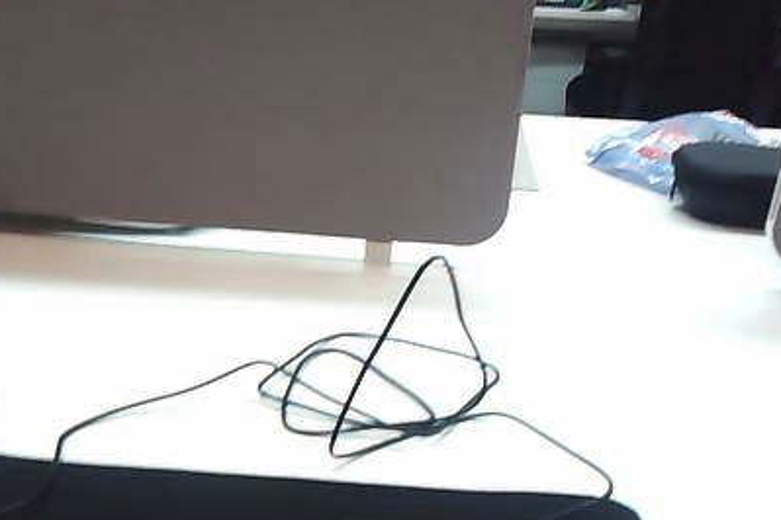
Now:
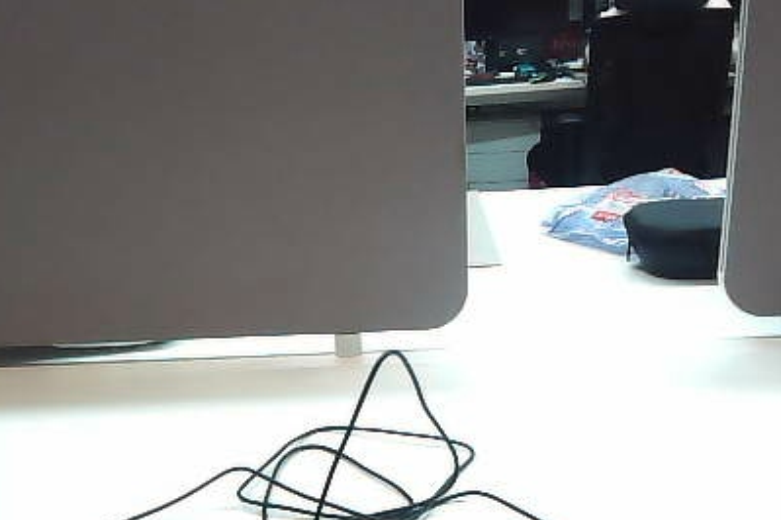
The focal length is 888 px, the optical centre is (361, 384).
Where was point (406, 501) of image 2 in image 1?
[428, 414]
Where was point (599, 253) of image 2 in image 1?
[642, 190]
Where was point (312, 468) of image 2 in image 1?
[335, 371]
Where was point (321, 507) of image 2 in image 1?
[346, 411]
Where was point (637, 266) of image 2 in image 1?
[680, 207]
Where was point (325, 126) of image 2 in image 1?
[384, 16]
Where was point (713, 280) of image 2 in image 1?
[759, 230]
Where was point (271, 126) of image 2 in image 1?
[327, 10]
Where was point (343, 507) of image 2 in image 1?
[366, 413]
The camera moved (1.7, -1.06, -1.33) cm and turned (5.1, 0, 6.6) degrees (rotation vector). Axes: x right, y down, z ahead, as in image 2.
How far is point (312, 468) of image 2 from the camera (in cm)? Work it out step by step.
Same point in image 1: (335, 371)
Lens distortion: small
Corrected for the turn = (335, 371) rotated by (-5.1, 0, -6.6) degrees = (338, 453)
Parallax in x = 338 − 312 = 26 px
Pixels from centre = 338 − 361 = -23 px
Depth = (focal length × move right − pixels from centre × move ahead) ÷ parallax = (888 × 1.7 − (-23) × (-1.33)) ÷ 26 = (1509.6 − 30.59) ÷ 26 = 1479.01 ÷ 26 = 56.9 cm
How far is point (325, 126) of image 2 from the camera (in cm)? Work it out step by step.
Same point in image 1: (384, 16)
Lens distortion: small
Corrected for the turn = (384, 16) rotated by (-5.1, 0, -6.6) degrees = (347, 105)
Parallax in x = 347 − 325 = 22 px
Pixels from centre = 347 − 361 = -14 px
Depth = (focal length × move right − pixels from centre × move ahead) ÷ parallax = (888 × 1.7 − (-14) × (-1.33)) ÷ 22 = (1509.6 − 18.62) ÷ 22 = 1490.98 ÷ 22 = 67.8 cm
